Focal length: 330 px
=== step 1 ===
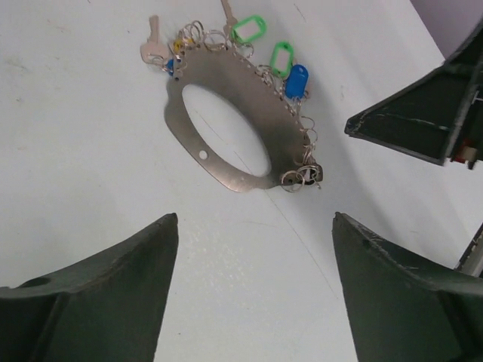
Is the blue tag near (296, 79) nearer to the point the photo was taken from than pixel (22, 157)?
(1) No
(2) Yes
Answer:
1
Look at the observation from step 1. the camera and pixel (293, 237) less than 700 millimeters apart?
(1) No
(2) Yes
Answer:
2
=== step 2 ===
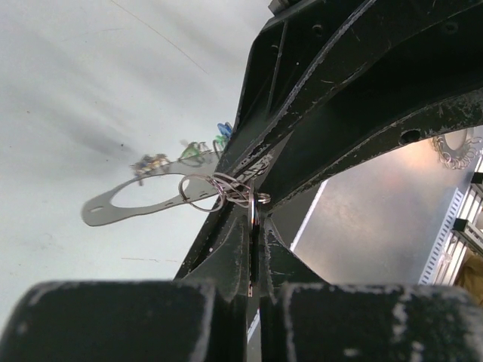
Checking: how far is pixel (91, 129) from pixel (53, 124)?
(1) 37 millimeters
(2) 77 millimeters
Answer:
1
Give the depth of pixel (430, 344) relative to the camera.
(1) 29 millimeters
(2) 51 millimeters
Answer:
1
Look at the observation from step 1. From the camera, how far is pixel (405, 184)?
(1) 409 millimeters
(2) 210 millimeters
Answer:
1
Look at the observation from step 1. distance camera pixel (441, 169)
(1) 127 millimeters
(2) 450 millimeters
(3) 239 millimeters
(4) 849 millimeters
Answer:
2
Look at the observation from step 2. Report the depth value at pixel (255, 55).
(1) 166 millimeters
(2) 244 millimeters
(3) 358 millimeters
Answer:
1
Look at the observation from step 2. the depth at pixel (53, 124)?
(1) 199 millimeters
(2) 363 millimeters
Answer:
2
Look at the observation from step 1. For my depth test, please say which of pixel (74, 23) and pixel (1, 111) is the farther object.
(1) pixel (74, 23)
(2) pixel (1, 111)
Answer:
1
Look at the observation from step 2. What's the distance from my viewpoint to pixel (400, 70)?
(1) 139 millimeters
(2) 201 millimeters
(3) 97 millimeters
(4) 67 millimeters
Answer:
1
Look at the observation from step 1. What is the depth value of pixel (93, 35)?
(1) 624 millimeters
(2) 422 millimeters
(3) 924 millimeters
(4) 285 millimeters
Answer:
4
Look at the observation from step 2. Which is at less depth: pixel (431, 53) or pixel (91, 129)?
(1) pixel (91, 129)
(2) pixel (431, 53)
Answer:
2
